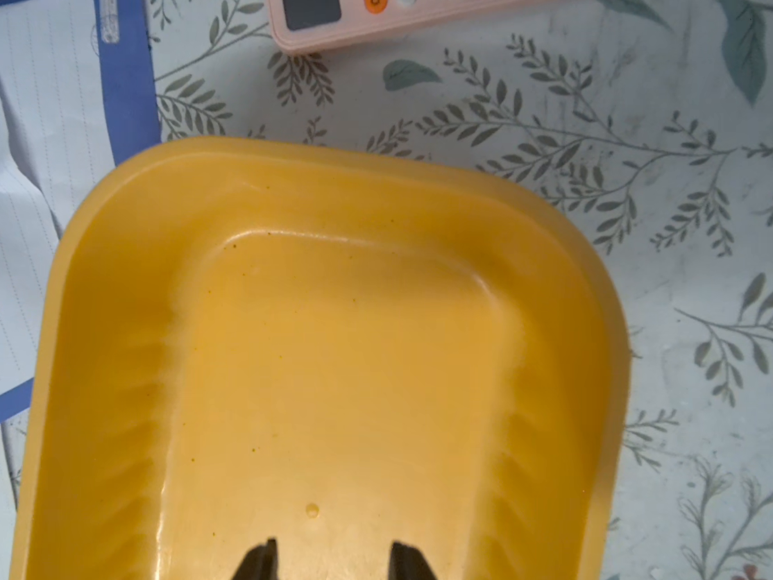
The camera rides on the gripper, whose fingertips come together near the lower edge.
> What's the approach distance from the fingertips to the storage box at (319, 359)?
[A] 9.7 cm
[B] 20.4 cm
A
> Sighting down the gripper, is the storage box at (319, 359) within 3 cm of that line?
[A] No
[B] Yes
B
